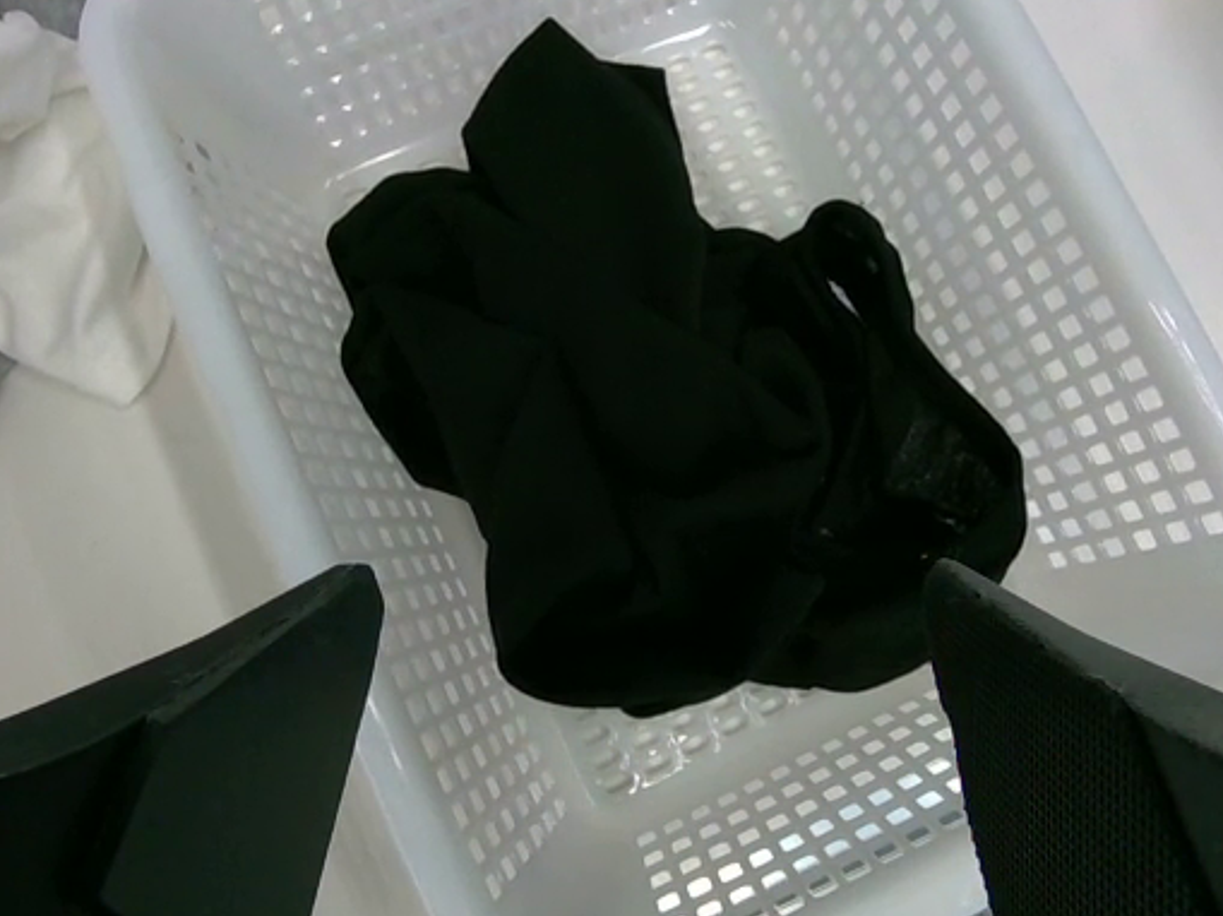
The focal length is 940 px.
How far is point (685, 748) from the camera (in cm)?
34.1
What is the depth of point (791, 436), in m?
0.271
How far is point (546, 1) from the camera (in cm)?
34.7
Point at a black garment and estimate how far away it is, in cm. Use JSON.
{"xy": [717, 470], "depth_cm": 26.9}
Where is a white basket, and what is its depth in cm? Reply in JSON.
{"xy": [681, 873], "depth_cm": 29.1}
